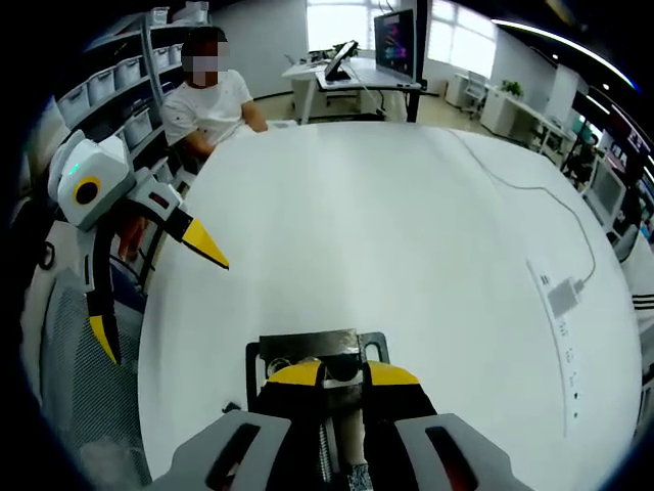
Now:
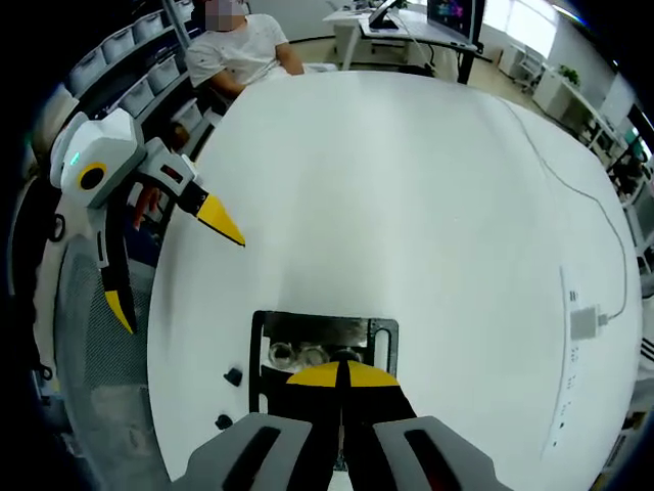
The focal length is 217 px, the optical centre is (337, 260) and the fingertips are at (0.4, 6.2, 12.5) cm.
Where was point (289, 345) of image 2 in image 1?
[287, 360]
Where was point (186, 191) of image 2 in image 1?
[172, 216]
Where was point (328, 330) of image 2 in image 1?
[321, 343]
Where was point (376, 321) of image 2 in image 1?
[363, 336]
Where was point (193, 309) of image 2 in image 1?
[183, 345]
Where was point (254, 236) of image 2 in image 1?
[238, 269]
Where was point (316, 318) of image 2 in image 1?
[306, 335]
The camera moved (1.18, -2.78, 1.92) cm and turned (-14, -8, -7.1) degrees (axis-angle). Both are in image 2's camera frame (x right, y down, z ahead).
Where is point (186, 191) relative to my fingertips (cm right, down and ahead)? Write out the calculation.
Same point in image 1: (172, 216)
Lens distortion: too large to triangulate
Estimated depth ≈ 13.2 cm
Right of the camera ≈ -11.7 cm
Down from the camera ≈ -5.3 cm
From the fingertips = (right, down, depth) - fingertips = (-11.7, -5.3, 13.2) - (0.4, 6.2, 12.5) = (-12.1, -11.5, 0.7) cm
Between the fingers? no
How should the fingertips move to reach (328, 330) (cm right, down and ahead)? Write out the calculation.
Same point in image 1: (321, 343)
Lens distortion: small
Corrected for the turn = (321, 343) rotated by (14, 8, 7.1) degrees = (345, 286)
Disparity in y = 286 - 330 = -44 px
Pixels from centre = 286 - 260 = 26 px
Depth = (focal length × move down - pixels from centre × move ahead) / disparity = (217 × (-2.78) - 26 × 1.92) / (-44) = (-603.26 - 49.92) / (-44) = -653.18 / (-44) = 14.8 cm
Right of the camera ≈ -0.6 cm
Down from the camera ≈ 5.0 cm
From the fingertips = (right, down, depth) - fingertips = (-0.6, 5.0, 14.8) - (0.4, 6.2, 12.5) = (-1.0, -1.2, 2.3) cm
Between the fingers? no
